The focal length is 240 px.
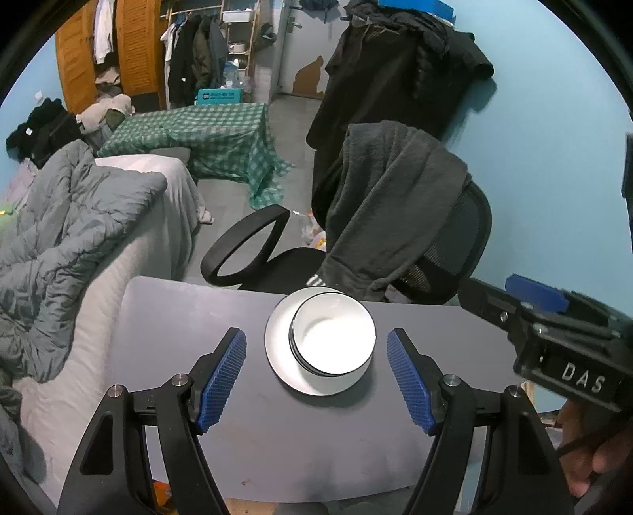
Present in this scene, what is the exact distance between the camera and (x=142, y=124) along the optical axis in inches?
44.61

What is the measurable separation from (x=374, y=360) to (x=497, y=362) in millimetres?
350

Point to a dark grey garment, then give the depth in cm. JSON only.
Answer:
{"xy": [395, 198], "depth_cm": 51.4}

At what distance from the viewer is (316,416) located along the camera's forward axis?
1.115 feet

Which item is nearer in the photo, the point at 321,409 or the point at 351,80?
the point at 321,409

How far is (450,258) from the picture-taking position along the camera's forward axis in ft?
1.675

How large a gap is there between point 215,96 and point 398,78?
1396 mm

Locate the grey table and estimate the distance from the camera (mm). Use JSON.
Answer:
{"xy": [197, 317], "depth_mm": 380}

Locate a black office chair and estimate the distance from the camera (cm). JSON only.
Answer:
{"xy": [446, 253], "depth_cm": 51.7}

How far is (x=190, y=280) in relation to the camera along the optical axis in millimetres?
1096

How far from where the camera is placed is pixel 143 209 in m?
0.687

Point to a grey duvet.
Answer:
(58, 238)

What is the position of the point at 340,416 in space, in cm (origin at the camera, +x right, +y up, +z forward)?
(4.1, -24.7, 34.5)

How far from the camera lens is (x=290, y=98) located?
224.1cm

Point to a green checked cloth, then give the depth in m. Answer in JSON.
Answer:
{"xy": [209, 134], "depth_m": 1.152}

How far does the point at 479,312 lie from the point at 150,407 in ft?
0.510

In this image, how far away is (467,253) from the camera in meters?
0.471

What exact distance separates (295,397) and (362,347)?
0.500 feet

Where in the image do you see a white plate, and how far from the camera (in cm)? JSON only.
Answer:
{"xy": [277, 349], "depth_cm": 34.0}

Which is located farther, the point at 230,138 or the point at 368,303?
the point at 230,138

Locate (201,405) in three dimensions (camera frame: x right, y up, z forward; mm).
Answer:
(-42, -51, 72)

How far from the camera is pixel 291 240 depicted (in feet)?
4.323

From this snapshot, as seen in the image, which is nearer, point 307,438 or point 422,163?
point 307,438
